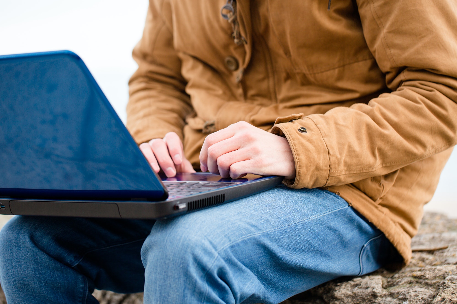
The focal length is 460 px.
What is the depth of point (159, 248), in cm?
66.8
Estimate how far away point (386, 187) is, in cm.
88.7
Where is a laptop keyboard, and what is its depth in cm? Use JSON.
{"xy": [193, 187], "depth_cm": 75.3}
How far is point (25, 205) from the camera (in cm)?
71.1
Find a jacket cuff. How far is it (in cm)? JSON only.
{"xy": [305, 152], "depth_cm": 76.3}
